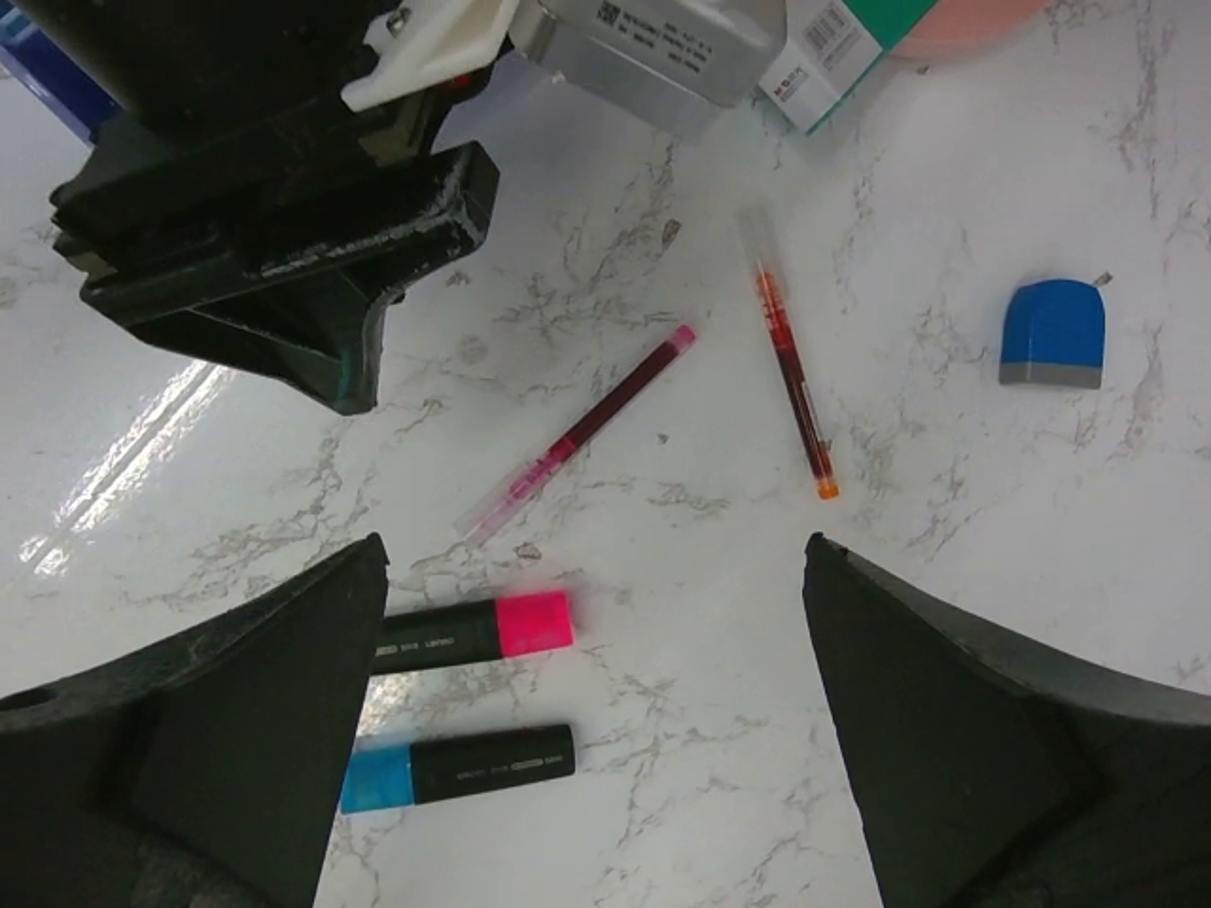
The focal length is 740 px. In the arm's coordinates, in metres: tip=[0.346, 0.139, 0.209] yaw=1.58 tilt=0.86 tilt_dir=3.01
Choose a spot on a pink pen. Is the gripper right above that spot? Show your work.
Pink pen: at (498, 509)
Going straight down, the gripper lands at: (530, 496)
Offset right in the image ≈ -0.015 m
Offset up in the image ≈ -0.006 m
Image right, in the arm's axes = (cos(yaw), sin(yaw)) = (cos(1.58), sin(1.58)) = (-0.009, 1.000)
Image up, in the arm's axes = (-sin(yaw), cos(yaw)) = (-1.000, -0.009)
Move = offset right * image right + offset up * image up = -0.015 * (-0.009, 1.000) + (-0.006) * (-1.000, -0.009) = (0.006, -0.015) m
New position = tip + move = (0.346, 0.139) + (0.006, -0.015) = (0.352, 0.124) m
Distance to move = sqrt(0.006^2 + (-0.015)^2) = 0.016 m
Lined up (within 0.02 m)? 0.016 < 0.02, so yes
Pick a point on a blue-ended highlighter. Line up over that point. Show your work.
Blue-ended highlighter: at (456, 767)
Going straight down, the gripper lands at: (530, 496)
Offset right in the image ≈ -0.035 m
Offset up in the image ≈ -0.120 m
Image right, in the arm's axes = (cos(yaw), sin(yaw)) = (cos(1.58), sin(1.58)) = (-0.009, 1.000)
Image up, in the arm's axes = (-sin(yaw), cos(yaw)) = (-1.000, -0.009)
Move = offset right * image right + offset up * image up = -0.035 * (-0.009, 1.000) + (-0.120) * (-1.000, -0.009) = (0.120, -0.034) m
New position = tip + move = (0.346, 0.139) + (0.120, -0.034) = (0.466, 0.105) m
Distance to move = sqrt(0.120^2 + (-0.034)^2) = 0.125 m
Lined up to begin with (within 0.02 m)? 0.125 >= 0.02, so no
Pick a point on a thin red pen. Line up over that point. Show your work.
Thin red pen: at (754, 222)
Going straight down, the gripper lands at: (530, 496)
Offset right in the image ≈ 0.106 m
Offset up in the image ≈ 0.128 m
Image right, in the arm's axes = (cos(yaw), sin(yaw)) = (cos(1.58), sin(1.58)) = (-0.009, 1.000)
Image up, in the arm's axes = (-sin(yaw), cos(yaw)) = (-1.000, -0.009)
Move = offset right * image right + offset up * image up = 0.106 * (-0.009, 1.000) + 0.128 * (-1.000, -0.009) = (-0.129, 0.105) m
New position = tip + move = (0.346, 0.139) + (-0.129, 0.105) = (0.217, 0.244) m
Distance to move = sqrt((-0.129)^2 + 0.105^2) = 0.166 m
Lined up to begin with (within 0.02 m)? 0.166 >= 0.02, so no
